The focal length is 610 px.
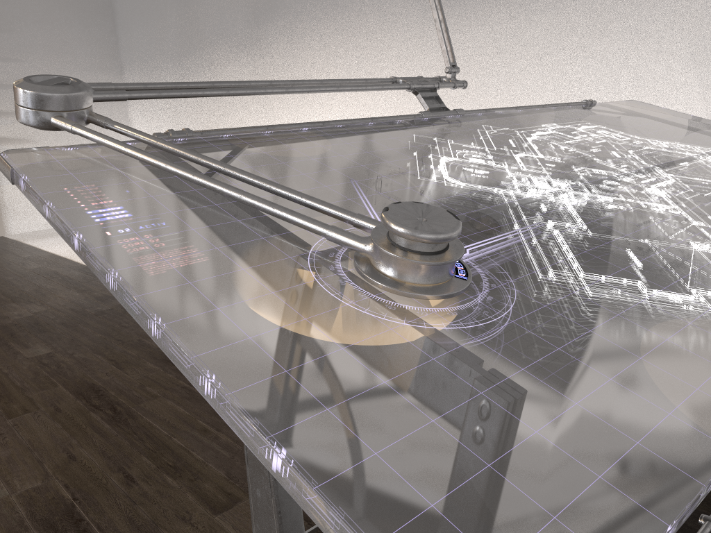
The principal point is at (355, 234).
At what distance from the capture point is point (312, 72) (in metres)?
4.68

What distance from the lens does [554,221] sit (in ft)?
3.11

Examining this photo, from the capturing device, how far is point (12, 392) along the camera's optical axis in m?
2.34

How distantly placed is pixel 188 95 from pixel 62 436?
136cm

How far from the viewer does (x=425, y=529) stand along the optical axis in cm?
39

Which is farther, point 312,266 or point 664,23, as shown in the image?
point 664,23

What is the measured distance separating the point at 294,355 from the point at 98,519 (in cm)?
128

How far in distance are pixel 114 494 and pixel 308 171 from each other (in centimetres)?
114

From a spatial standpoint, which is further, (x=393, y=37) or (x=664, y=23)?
(x=393, y=37)

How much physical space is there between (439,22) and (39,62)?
250 inches

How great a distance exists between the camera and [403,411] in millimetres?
495

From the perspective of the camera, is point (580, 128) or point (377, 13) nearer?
point (580, 128)

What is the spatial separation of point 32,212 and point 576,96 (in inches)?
234

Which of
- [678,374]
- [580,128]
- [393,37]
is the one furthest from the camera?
[393,37]

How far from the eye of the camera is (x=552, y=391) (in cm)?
55

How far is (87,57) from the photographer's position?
23.0 ft

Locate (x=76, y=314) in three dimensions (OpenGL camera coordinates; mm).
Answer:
(-1515, -437, -3342)

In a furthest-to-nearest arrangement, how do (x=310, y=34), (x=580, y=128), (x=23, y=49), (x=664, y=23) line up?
(x=23, y=49), (x=310, y=34), (x=664, y=23), (x=580, y=128)

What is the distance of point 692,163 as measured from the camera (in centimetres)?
144

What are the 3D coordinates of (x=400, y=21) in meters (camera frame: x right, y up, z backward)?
(0.29, 1.37, -3.94)

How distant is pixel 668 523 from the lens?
0.43 metres

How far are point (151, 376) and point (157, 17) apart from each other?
503cm

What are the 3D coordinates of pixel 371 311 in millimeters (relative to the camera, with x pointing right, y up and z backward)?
(17, -79, -629)
